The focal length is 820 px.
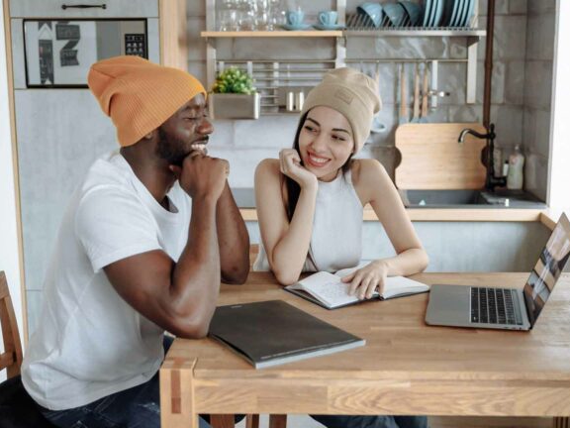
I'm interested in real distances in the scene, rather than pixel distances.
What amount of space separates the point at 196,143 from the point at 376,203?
0.80 metres

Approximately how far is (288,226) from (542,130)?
1747mm

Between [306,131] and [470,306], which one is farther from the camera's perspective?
[306,131]

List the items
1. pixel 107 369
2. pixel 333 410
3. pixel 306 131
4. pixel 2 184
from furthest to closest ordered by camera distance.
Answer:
pixel 2 184, pixel 306 131, pixel 107 369, pixel 333 410

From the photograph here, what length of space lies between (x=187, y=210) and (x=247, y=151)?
201 cm

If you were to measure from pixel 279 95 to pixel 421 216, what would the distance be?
3.16ft

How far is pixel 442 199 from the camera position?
154 inches

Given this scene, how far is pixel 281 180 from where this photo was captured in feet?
7.94

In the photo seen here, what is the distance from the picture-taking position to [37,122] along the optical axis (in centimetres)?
359

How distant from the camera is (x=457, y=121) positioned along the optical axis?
13.2 feet

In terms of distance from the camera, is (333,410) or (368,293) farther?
(368,293)

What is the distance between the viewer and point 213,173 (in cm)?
181

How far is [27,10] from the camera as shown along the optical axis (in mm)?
3532

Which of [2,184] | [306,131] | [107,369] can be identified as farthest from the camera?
[2,184]

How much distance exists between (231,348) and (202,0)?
8.78ft

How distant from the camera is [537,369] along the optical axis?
1492 millimetres

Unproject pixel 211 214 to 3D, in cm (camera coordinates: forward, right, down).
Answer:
(177, -16, 0)

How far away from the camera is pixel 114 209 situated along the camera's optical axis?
1.69 m

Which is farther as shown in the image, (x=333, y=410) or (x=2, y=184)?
(x=2, y=184)

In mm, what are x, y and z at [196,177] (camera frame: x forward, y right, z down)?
(1800, -194, -79)

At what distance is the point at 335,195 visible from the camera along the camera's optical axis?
8.22 ft

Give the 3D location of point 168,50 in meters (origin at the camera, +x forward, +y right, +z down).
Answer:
(3.59, -0.51, -0.71)

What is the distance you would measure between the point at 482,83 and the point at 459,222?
90 centimetres
